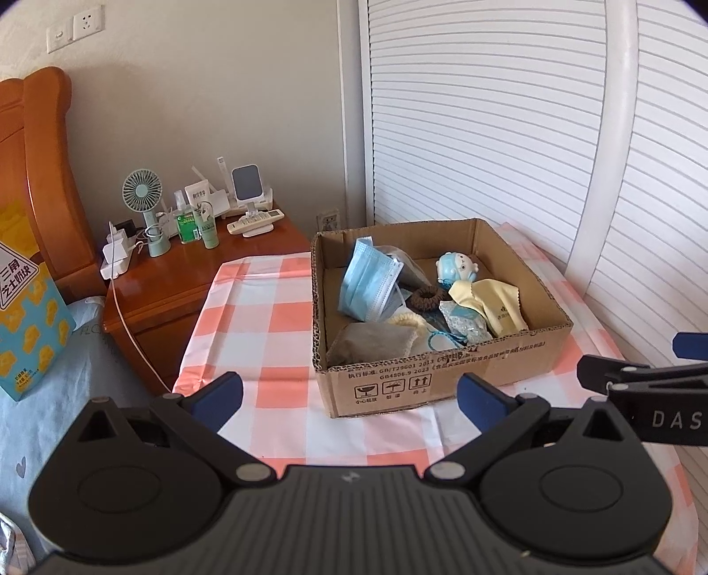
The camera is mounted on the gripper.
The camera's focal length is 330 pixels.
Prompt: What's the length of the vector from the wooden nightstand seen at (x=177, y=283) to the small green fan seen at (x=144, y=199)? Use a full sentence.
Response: The distance from the wooden nightstand seen at (x=177, y=283) to the small green fan seen at (x=144, y=199) is 24 centimetres.

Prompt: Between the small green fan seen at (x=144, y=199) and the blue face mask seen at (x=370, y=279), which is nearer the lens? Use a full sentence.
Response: In this photo, of the blue face mask seen at (x=370, y=279) and the small green fan seen at (x=144, y=199), the one closer to the camera is the blue face mask.

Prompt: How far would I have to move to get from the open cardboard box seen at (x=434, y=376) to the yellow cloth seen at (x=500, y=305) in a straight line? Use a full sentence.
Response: The distance of the open cardboard box seen at (x=434, y=376) from the yellow cloth seen at (x=500, y=305) is about 15 centimetres.

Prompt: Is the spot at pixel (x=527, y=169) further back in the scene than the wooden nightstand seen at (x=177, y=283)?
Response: no

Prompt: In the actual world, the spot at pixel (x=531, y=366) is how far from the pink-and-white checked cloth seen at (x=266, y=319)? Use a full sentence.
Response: A string stretched from the spot at pixel (x=531, y=366) to the pink-and-white checked cloth seen at (x=266, y=319) would measure 33 centimetres.

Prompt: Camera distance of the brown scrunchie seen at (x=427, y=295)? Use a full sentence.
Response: The brown scrunchie seen at (x=427, y=295) has a depth from the camera of 41 centimetres.

